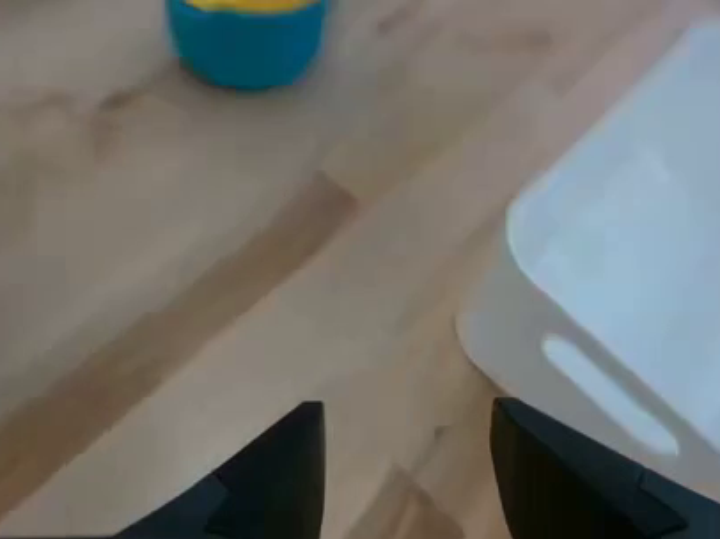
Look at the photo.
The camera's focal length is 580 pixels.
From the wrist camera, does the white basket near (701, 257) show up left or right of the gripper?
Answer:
Right, as far as I can tell.
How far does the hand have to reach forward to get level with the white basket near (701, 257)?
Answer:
Estimated 22.1cm.
